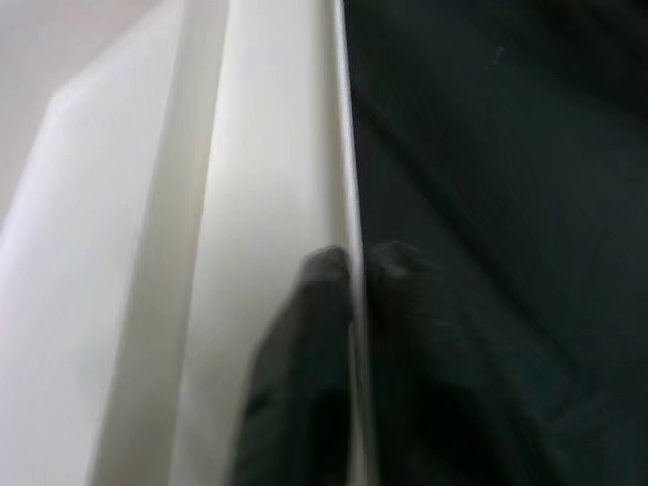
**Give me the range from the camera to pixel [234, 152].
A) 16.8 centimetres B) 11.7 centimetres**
A

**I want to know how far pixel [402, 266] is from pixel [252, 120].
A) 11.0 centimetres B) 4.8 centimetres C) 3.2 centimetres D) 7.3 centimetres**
A

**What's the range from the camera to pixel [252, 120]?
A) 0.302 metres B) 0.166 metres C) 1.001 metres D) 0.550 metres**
B

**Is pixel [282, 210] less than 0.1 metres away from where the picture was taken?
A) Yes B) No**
B

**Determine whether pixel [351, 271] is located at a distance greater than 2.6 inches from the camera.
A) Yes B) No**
A

